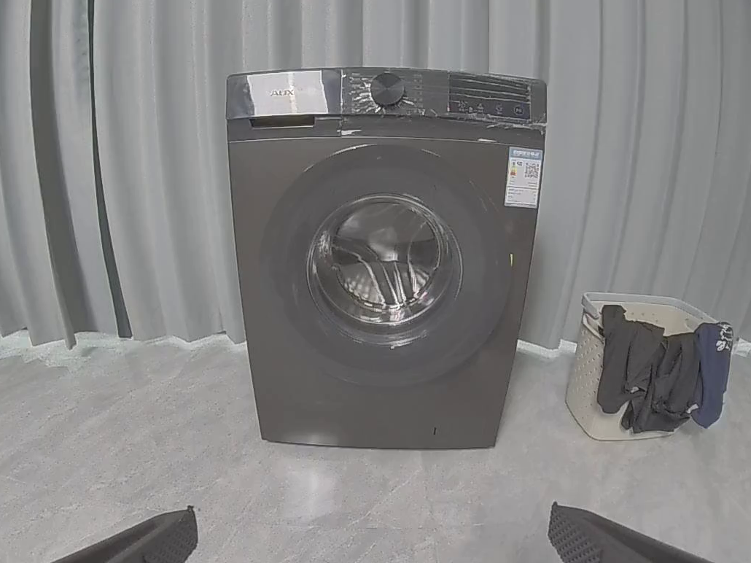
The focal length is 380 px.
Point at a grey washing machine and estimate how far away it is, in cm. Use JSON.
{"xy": [387, 193], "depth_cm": 67.5}
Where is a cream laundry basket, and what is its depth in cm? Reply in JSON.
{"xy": [668, 313], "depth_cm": 98.6}
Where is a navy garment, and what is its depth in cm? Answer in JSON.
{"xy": [712, 337], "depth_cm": 74.6}
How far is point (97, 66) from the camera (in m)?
0.97
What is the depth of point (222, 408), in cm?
107.7
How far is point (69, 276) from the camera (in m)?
1.23
